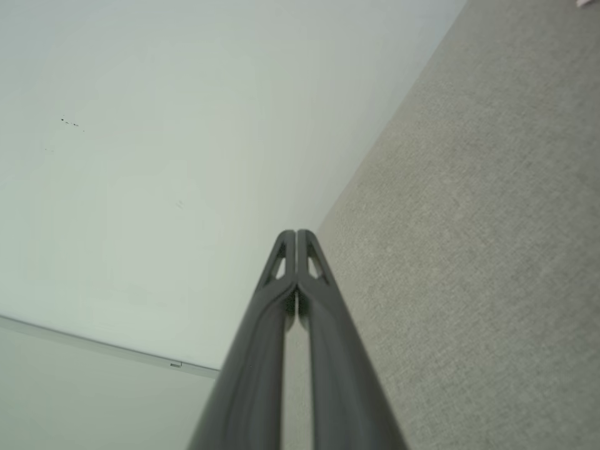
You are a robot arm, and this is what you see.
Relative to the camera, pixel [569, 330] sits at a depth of 5in.
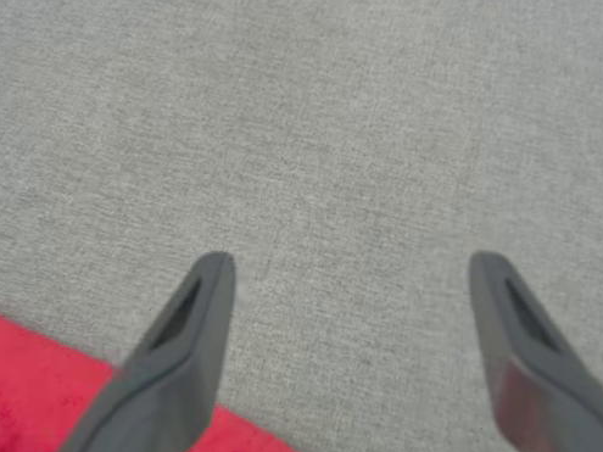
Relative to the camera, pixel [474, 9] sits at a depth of 12in.
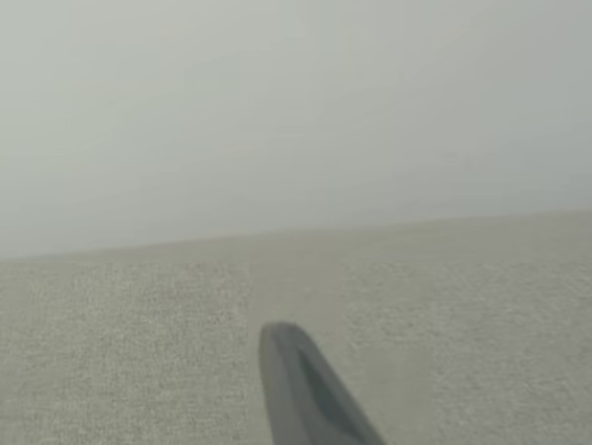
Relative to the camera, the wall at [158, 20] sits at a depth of 23in.
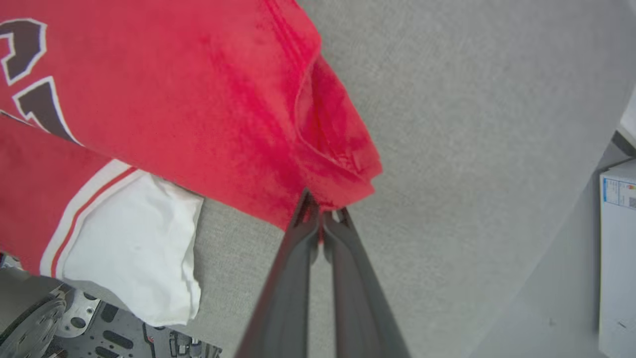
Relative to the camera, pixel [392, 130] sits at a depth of 8in.
